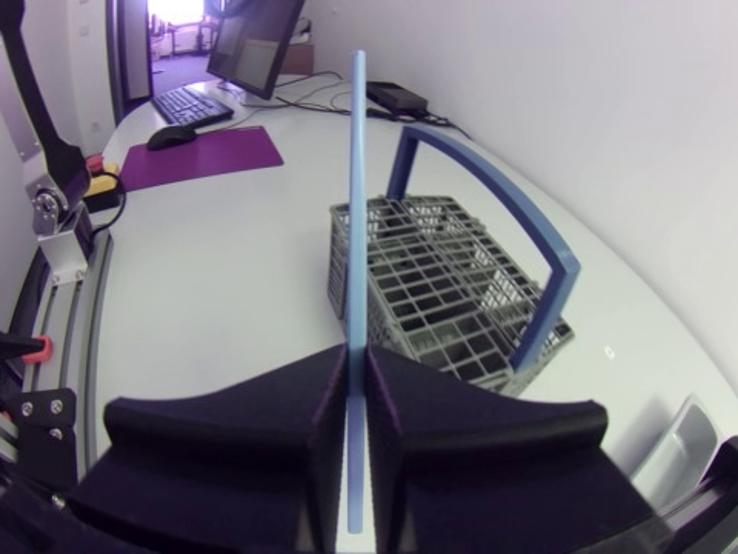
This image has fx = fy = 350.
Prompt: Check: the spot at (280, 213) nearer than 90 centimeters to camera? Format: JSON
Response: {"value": true}

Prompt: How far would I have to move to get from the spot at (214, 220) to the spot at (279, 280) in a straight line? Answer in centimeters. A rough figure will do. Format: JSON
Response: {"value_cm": 17}

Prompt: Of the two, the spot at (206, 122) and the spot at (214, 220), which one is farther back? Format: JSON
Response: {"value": "spot at (206, 122)"}

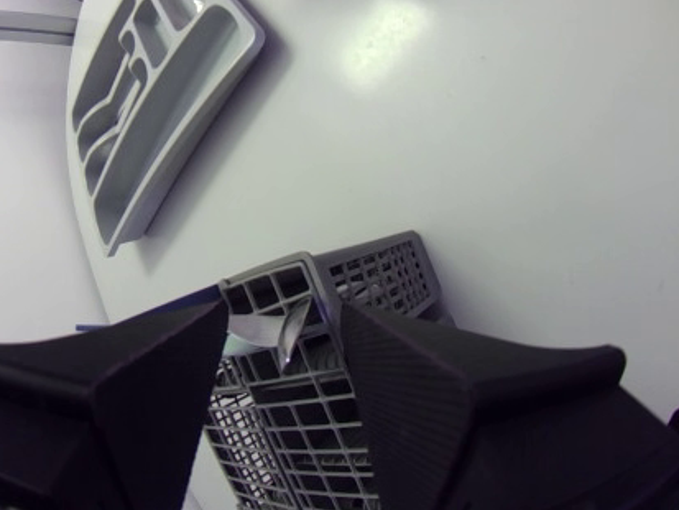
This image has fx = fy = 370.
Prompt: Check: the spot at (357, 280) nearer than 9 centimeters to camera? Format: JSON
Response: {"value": false}

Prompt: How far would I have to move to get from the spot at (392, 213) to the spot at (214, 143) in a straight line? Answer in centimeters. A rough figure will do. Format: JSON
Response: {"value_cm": 20}

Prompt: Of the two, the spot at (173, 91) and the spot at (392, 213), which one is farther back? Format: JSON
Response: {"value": "spot at (173, 91)"}

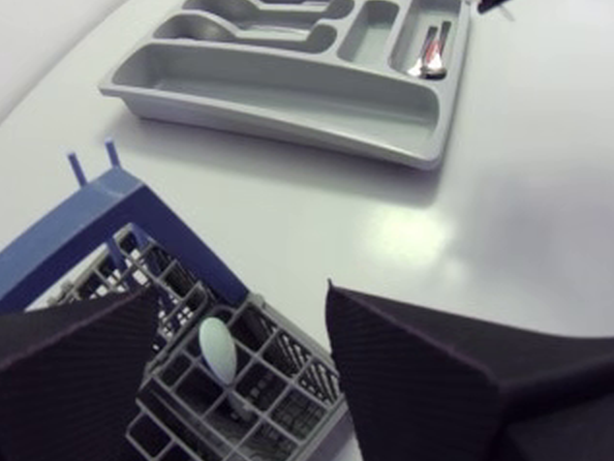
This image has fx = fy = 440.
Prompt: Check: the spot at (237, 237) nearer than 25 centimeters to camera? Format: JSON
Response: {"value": false}

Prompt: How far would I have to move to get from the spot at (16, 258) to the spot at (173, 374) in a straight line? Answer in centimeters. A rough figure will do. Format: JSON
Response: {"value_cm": 9}

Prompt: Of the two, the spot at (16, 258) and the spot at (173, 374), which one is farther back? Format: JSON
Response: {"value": "spot at (173, 374)"}

